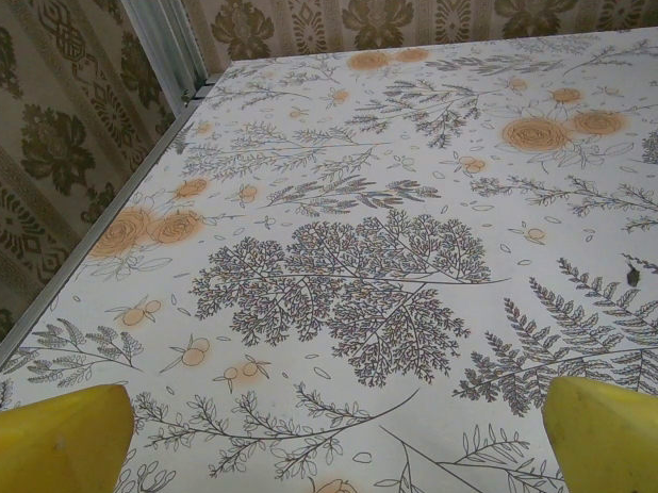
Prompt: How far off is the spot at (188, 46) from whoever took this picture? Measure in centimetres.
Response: 45 cm

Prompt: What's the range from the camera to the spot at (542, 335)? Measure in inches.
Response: 7 in

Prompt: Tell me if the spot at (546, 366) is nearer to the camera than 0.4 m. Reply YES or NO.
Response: YES

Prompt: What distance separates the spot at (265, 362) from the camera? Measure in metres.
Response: 0.19 m

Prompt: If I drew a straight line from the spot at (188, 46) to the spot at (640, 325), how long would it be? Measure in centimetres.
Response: 47 cm

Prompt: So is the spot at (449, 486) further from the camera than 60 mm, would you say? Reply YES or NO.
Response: YES

